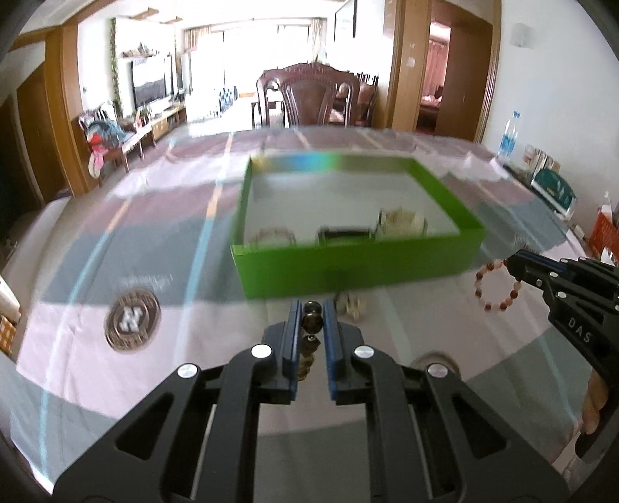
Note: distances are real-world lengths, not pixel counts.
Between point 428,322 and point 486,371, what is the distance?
90mm

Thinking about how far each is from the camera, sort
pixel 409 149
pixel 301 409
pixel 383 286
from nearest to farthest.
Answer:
1. pixel 301 409
2. pixel 383 286
3. pixel 409 149

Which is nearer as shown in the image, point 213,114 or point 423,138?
point 423,138

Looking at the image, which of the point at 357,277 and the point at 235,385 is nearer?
the point at 235,385

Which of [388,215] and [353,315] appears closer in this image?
[353,315]

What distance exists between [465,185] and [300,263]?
48.7 cm

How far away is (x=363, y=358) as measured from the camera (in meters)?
0.077

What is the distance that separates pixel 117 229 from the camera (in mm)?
313

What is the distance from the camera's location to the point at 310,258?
0.204 metres

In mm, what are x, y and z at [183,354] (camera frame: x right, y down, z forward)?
(-117, 97, 188)

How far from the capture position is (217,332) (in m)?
0.209

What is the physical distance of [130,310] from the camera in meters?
0.212

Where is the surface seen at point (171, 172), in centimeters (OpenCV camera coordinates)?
(-31.0, -17.5, 45.5)

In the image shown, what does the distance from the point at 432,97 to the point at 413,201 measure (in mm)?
6146

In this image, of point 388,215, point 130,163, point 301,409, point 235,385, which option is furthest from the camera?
point 130,163

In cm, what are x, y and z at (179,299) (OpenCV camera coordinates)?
(-14.2, 5.3, 23.2)

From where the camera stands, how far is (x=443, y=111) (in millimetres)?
2525

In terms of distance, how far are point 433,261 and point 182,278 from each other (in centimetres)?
28.6

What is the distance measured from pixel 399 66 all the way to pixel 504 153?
155.7cm

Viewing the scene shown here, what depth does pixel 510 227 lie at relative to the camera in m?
0.354

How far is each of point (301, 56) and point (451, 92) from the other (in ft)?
11.565

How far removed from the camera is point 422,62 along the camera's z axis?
1.513 m

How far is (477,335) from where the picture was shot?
206 mm
